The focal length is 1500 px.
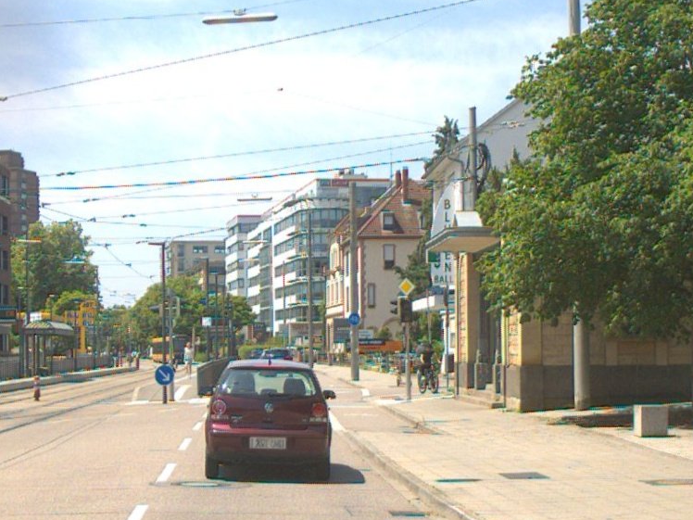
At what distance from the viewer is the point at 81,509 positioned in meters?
15.0

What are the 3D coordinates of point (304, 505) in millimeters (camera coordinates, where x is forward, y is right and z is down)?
(15725, -449, 2478)

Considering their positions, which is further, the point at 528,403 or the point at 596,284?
the point at 528,403

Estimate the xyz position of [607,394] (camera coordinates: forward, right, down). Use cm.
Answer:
(3557, 614, 303)

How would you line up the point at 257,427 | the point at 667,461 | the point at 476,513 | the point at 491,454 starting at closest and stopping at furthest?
the point at 476,513 → the point at 257,427 → the point at 667,461 → the point at 491,454

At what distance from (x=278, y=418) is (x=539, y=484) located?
10.9ft

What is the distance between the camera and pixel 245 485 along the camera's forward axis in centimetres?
1788

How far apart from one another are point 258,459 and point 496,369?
2207cm

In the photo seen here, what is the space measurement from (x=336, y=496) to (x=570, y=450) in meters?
6.39

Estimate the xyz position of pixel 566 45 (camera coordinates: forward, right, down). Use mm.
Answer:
(29734, 4273, -3969)

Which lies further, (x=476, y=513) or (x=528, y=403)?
(x=528, y=403)

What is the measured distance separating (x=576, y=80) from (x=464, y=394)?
51.4ft

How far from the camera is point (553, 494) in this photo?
51.5ft

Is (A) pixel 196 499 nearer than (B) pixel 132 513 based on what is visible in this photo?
No

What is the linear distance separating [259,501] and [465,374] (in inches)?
1151

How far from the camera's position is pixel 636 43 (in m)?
29.6

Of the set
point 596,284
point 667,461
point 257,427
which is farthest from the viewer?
point 596,284

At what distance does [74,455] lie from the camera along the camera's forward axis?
76.4 ft

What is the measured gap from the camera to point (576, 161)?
28.9 m

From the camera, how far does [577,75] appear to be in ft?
98.0

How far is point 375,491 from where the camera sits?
17398 mm

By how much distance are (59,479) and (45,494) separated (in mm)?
2068

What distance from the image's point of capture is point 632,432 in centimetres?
2588
